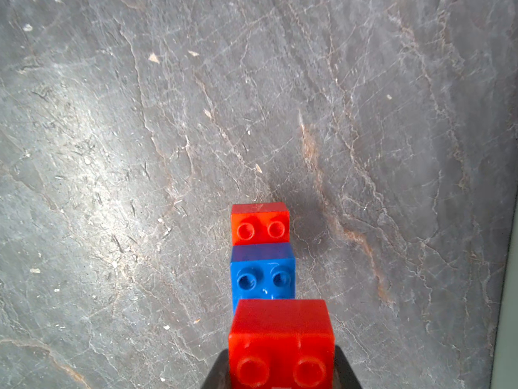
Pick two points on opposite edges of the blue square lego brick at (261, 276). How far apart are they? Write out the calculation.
Physical size ≈ 3.2 cm
Endpoints: (231, 278), (295, 274)
Size in pixels = √((295 − 231)² + (278 − 274)²) = 64 px
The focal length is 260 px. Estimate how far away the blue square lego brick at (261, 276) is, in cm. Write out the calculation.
Depth = focal length × physical size ÷ size in pixels = 260 × 3.2 ÷ 64 = 13.0 cm
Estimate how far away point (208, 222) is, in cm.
19.4
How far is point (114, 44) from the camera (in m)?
0.154
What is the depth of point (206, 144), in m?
0.177
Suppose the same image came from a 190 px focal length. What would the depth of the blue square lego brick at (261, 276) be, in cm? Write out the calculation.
Depth = focal length × physical size ÷ size in pixels = 190 × 3.2 ÷ 64 = 9.5 cm
